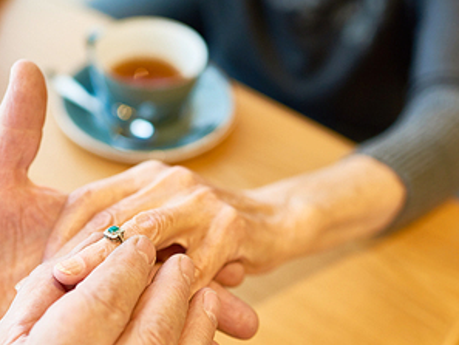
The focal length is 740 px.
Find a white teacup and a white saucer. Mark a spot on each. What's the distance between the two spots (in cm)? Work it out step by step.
White teacup: pixel (142, 81), depth ≈ 65.2 cm
White saucer: pixel (169, 138), depth ≈ 67.3 cm
Offset in the image plane ≈ 5.4 cm
Depth offset = 67.3 - 65.2 = 2.1 cm
Straight-line distance = √(offset in the image plane² + depth offset²) = √(5.4² + 2.1²) = 5.8 cm
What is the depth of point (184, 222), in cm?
52.9
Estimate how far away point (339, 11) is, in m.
0.90
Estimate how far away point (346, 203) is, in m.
0.62
